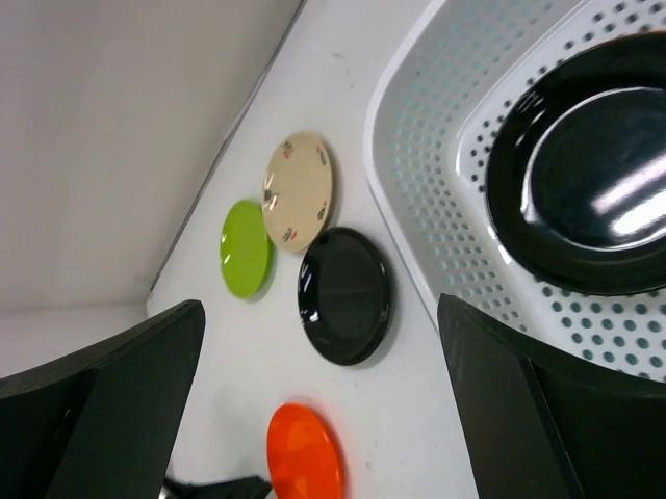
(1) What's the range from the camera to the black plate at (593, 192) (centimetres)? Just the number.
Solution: 26.1
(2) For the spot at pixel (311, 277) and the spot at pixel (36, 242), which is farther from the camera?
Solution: spot at pixel (36, 242)
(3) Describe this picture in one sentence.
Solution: A gripper's two dark jaws reach over a white surface holding several colorful round plates, next to a white perforated basket with a black dish in it.
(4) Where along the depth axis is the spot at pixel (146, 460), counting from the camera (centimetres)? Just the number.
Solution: 10.3
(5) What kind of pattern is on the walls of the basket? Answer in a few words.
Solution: Rows of small holes
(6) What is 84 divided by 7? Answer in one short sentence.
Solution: 84 divided by 7 is 12.
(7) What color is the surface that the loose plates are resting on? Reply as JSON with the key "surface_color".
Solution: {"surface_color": "white"}
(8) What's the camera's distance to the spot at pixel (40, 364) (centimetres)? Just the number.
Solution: 90.1
